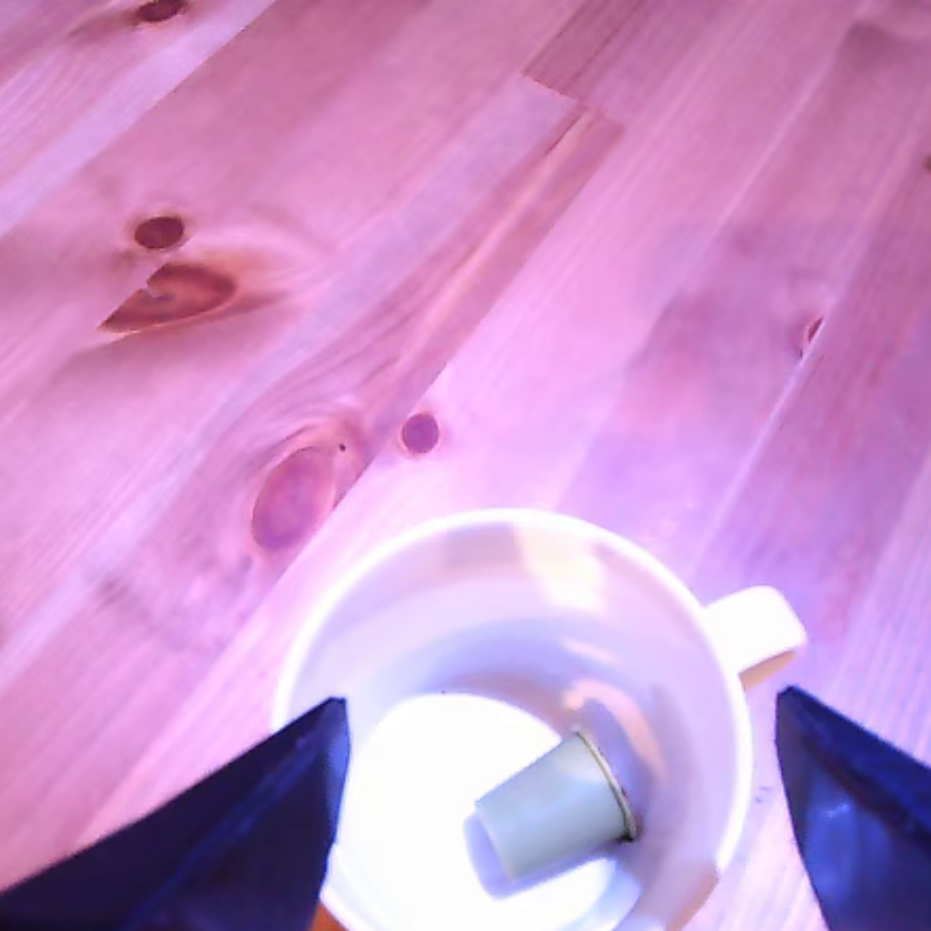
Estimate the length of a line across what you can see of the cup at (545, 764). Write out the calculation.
Real size: about 8.1 cm
Edge pixels: (280, 678), (740, 828)
Size in the image = sqrt((740 - 280)^2 + (828 - 678)^2) = 484 px
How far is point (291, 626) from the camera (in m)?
0.251
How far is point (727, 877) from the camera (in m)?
0.233
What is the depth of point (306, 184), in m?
0.318
